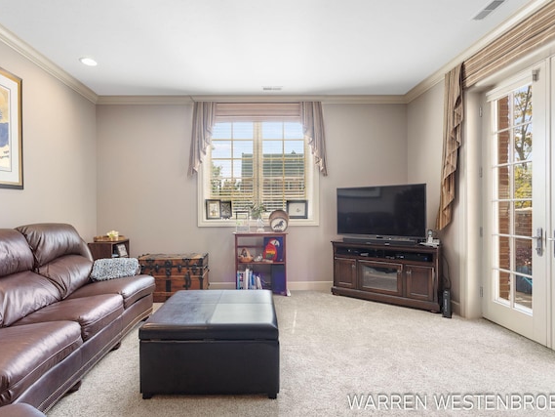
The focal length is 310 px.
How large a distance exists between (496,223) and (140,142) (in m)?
4.53

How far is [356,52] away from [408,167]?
80.1 inches

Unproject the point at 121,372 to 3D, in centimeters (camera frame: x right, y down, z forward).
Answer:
(-116, 122, 226)

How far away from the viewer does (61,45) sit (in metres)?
2.93

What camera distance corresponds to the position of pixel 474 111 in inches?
133

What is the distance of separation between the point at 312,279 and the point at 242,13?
11.3ft

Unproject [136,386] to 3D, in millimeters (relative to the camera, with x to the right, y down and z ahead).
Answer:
(-971, 1216, 2086)

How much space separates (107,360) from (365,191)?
11.1 ft

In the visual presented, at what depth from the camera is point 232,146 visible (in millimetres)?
4628

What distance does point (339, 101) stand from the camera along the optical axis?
4533 millimetres

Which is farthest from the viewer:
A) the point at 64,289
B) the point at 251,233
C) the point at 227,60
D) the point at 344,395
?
the point at 251,233

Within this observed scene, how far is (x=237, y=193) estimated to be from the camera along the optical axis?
4634 mm

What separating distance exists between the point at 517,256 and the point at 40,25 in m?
4.80

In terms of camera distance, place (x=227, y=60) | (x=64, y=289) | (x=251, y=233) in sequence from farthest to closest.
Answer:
(x=251, y=233)
(x=227, y=60)
(x=64, y=289)

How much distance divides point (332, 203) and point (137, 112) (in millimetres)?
3131

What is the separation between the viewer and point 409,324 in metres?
3.24

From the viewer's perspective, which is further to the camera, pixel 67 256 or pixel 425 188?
pixel 425 188

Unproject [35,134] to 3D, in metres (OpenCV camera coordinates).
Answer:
(-2.54, -0.78, 3.16)

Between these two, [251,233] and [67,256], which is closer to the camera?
[67,256]

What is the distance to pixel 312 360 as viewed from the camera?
244 cm

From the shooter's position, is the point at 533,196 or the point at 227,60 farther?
the point at 227,60

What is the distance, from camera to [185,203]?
4457 millimetres

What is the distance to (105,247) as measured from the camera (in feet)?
12.7
